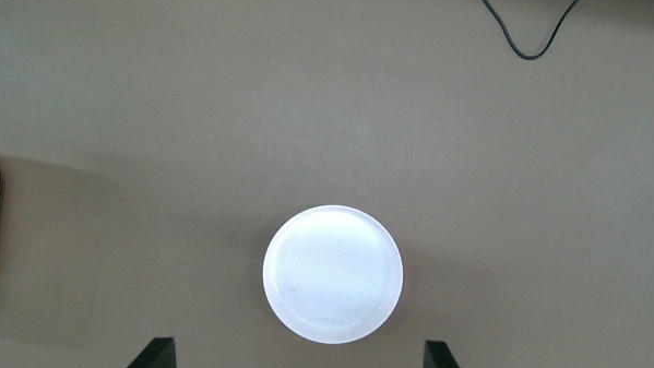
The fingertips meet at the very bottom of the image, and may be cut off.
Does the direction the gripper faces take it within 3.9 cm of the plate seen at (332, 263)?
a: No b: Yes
a
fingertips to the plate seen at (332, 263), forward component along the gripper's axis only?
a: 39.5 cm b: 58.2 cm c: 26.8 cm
a
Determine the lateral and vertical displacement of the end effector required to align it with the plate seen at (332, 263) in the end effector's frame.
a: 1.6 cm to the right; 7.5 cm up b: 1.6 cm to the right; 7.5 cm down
b
